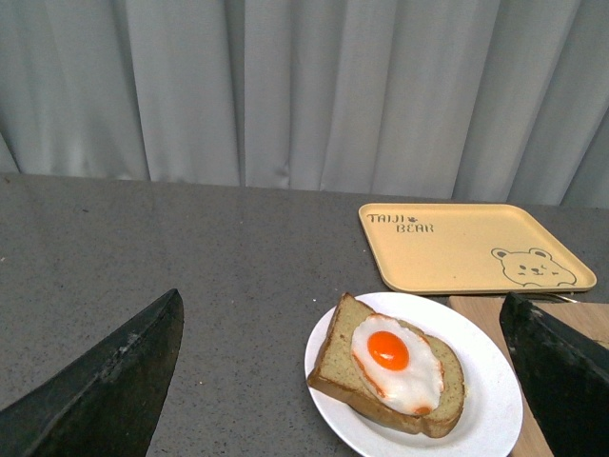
The spot at pixel (225,371) appears at a camera distance of 0.386 metres.
From where the picture was taken, the spot at pixel (316,414) is about 0.351 metres away.
Measured in 3D, the distance from the spot at pixel (548,65) to the spot at pixel (301,414) is 0.633 metres.
The spot at pixel (491,22) is at a depth of 0.569 metres.
The distance from the camera to the spot at pixel (520,312) is 0.090 metres.
Taking the spot at pixel (301,414) as the reference, the spot at pixel (548,65) is farther away by 0.246 metres.
The distance between the lens and the spot at pixel (258,371) is 0.387 metres.
The actual distance between the spot at pixel (316,414) and the spot at pixel (258,371) is close to 0.074 metres.
